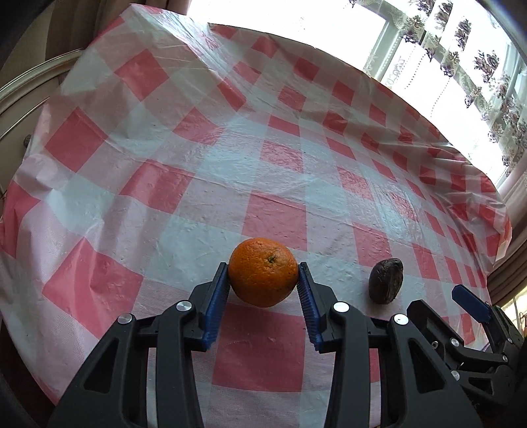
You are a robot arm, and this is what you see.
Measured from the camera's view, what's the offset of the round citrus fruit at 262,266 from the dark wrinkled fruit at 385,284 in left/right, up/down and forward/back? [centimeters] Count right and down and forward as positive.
-9.9, -2.9, -3.6
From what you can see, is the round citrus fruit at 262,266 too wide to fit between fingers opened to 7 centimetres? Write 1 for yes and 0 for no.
0
